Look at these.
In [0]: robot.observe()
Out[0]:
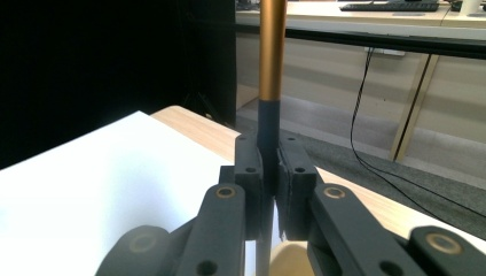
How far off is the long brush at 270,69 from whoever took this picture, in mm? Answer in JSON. {"estimate_mm": 83}
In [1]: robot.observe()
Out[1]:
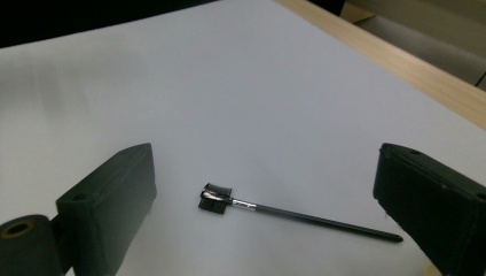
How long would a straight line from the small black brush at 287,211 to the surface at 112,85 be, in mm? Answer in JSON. {"estimate_mm": 277}
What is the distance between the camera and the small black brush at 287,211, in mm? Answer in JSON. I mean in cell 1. {"estimate_mm": 205}
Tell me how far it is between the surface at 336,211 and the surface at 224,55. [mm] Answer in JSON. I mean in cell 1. {"estimate_mm": 266}
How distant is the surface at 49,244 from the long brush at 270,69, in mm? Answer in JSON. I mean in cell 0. {"estimate_mm": 393}
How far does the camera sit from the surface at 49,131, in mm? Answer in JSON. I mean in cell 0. {"estimate_mm": 801}
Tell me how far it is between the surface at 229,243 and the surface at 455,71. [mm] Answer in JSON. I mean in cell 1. {"estimate_mm": 1558}
